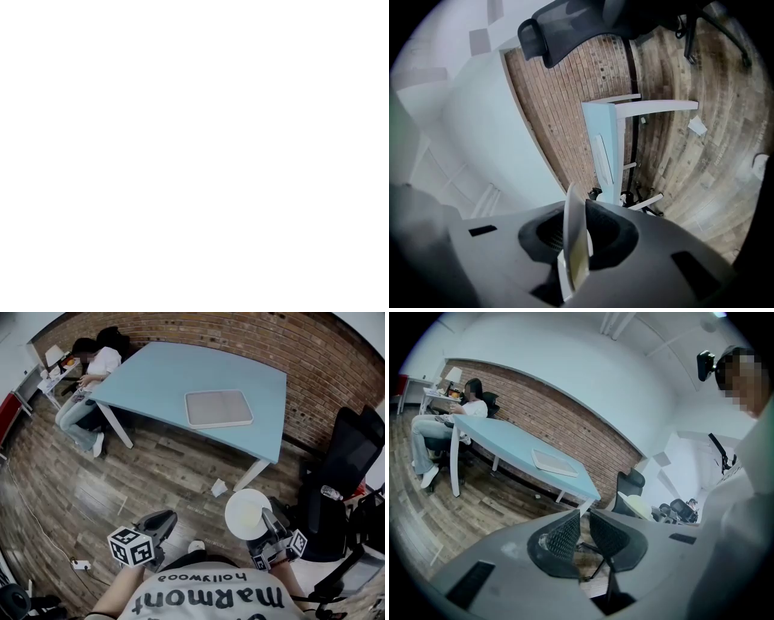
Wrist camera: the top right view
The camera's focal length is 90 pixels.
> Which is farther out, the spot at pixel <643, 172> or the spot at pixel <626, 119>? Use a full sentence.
Of the spot at pixel <643, 172> and the spot at pixel <626, 119>, the one with the larger depth is the spot at pixel <643, 172>.
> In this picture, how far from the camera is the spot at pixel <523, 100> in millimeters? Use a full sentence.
The camera sees the spot at pixel <523, 100> at a depth of 873 mm.
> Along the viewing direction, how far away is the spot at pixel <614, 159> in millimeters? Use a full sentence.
Seen from the camera, the spot at pixel <614, 159> lies at a depth of 431 mm.
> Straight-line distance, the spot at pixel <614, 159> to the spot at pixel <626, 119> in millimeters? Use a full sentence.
Taking depth into account, the spot at pixel <614, 159> and the spot at pixel <626, 119> are 992 mm apart.
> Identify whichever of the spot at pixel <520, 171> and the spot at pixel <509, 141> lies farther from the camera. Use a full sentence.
Comparing the spot at pixel <509, 141> and the spot at pixel <520, 171>, the more distant object is the spot at pixel <520, 171>.
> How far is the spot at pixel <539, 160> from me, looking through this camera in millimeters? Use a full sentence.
The range from the camera to the spot at pixel <539, 160> is 1197 mm.
